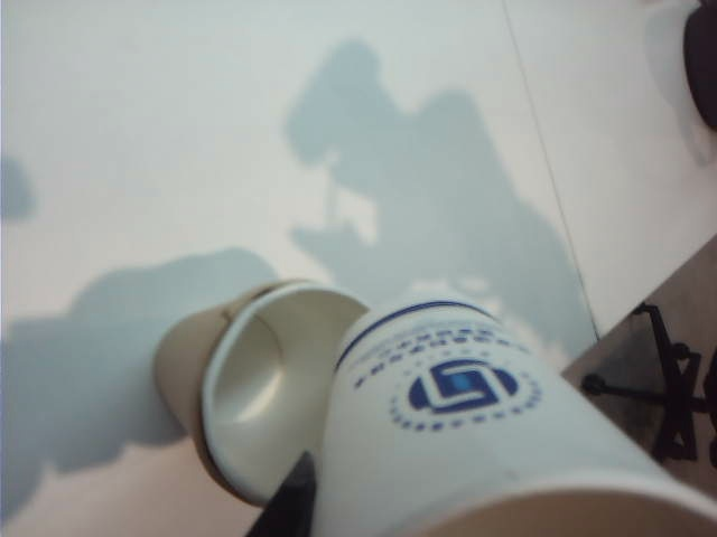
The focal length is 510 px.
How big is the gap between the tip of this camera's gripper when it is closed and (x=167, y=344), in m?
0.156

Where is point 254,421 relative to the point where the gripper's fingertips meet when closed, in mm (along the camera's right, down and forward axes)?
(-43, 33, 142)

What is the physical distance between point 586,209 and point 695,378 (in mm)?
1822

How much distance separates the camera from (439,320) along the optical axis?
0.117 metres

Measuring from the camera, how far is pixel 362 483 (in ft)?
0.258

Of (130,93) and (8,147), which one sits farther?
(130,93)

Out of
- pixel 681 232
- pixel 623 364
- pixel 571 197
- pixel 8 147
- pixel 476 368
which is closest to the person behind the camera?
pixel 476 368

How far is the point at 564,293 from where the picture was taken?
0.421 metres

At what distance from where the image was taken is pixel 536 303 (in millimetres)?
400

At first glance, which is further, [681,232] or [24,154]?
[681,232]

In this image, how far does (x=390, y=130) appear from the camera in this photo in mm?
322

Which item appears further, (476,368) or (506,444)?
(476,368)

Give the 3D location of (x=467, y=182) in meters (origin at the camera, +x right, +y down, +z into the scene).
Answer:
(0.071, -0.062, 0.361)

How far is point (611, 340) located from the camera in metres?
1.767

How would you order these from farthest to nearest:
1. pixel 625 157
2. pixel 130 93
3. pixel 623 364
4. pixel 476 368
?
pixel 623 364
pixel 625 157
pixel 130 93
pixel 476 368

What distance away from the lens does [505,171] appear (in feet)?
1.266

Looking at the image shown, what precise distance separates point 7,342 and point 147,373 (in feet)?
0.182

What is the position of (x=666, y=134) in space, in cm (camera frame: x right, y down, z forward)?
(31.6, -14.3, 54.2)

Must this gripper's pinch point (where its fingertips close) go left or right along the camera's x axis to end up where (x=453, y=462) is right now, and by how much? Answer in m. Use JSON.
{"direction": "right", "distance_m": 0.021}

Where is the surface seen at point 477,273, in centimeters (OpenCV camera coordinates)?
(7.8, 0.3, 36.2)

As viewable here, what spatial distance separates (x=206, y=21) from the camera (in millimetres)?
255

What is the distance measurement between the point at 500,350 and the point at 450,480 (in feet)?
0.128

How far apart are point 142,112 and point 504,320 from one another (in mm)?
273

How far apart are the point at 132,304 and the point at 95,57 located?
0.110 metres

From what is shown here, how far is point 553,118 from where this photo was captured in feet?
1.392

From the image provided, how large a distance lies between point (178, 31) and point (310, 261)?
0.131 m

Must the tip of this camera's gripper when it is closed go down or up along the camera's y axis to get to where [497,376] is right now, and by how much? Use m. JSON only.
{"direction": "up", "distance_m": 0.018}
